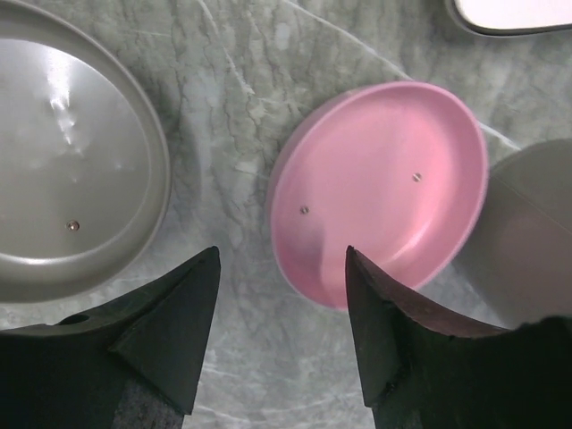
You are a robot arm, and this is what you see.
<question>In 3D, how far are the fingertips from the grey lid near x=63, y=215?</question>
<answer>Approximately 10.4 centimeters</answer>
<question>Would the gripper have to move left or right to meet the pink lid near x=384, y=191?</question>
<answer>Right</answer>
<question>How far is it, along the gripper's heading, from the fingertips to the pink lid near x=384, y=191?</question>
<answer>Approximately 4.6 centimeters</answer>
